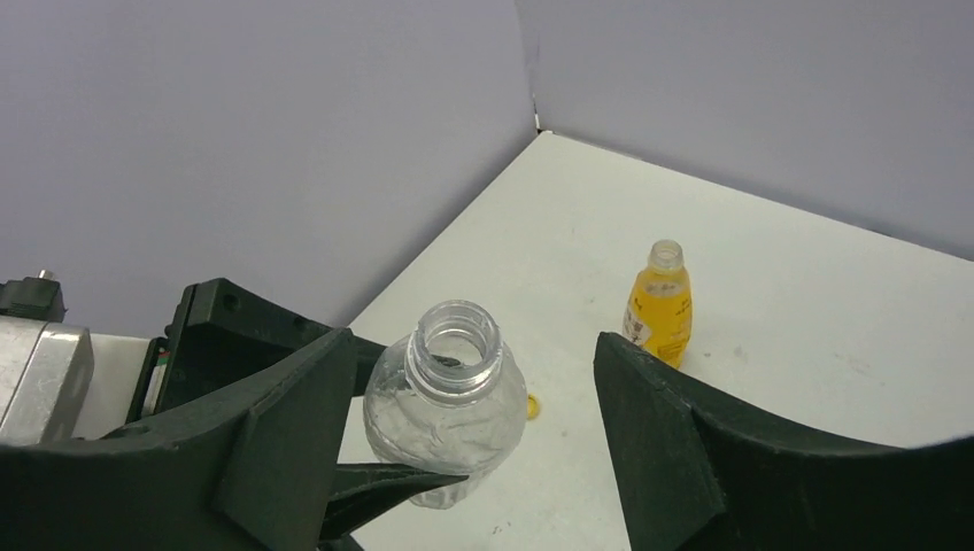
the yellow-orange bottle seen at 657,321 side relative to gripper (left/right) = Right
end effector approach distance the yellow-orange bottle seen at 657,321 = 20.4 centimeters
